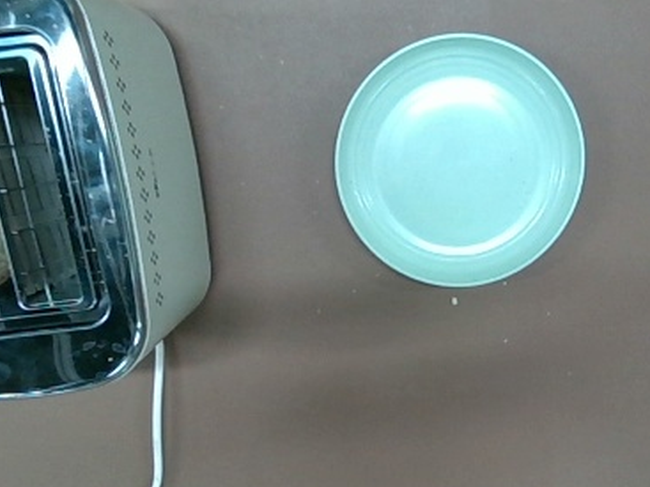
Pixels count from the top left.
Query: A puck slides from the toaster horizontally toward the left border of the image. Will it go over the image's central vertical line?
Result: No
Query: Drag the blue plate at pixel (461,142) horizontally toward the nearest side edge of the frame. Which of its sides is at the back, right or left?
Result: Left
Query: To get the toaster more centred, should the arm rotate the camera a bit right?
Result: No
